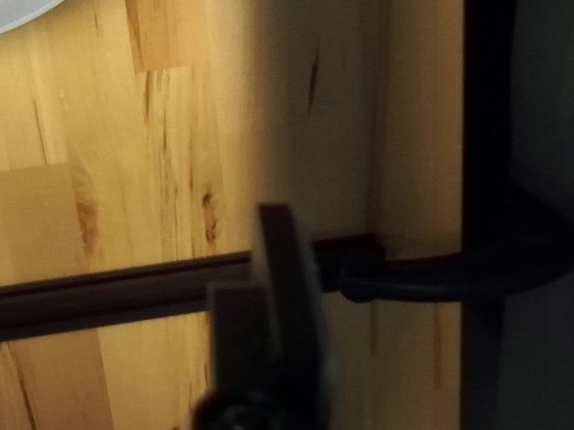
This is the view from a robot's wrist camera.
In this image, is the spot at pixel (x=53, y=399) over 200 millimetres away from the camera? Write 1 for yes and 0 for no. 1
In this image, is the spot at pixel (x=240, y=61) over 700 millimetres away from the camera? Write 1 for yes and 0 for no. 0
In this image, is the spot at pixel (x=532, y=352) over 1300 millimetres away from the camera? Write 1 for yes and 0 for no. 0
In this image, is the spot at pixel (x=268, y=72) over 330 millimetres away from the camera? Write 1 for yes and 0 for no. 1
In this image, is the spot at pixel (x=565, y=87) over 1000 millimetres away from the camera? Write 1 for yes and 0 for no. 0
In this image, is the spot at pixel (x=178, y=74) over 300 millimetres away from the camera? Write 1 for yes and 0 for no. 1
